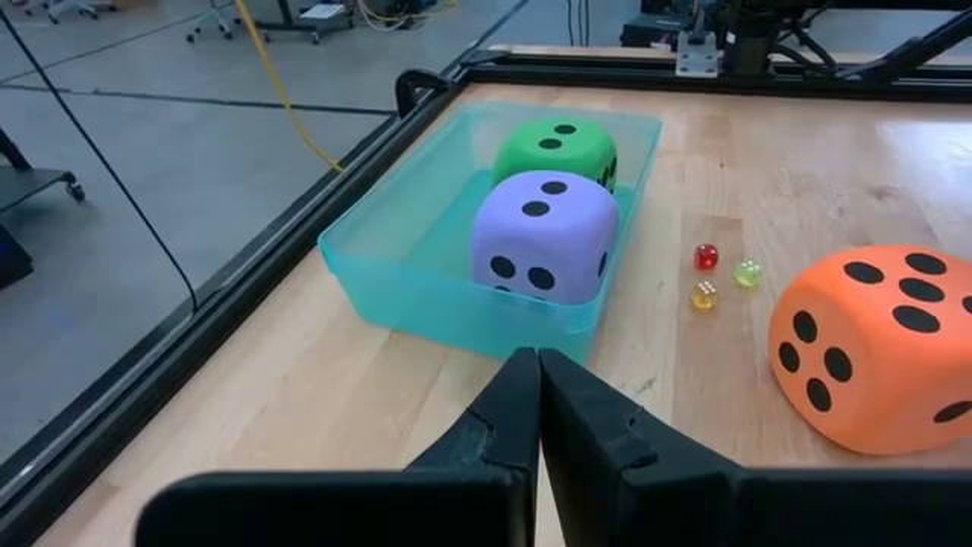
### Give a pixel on an orange die, and its distance along the optical axis in m.
x=880, y=348, 0.21 meters

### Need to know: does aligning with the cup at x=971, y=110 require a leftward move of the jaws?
Not in frame.

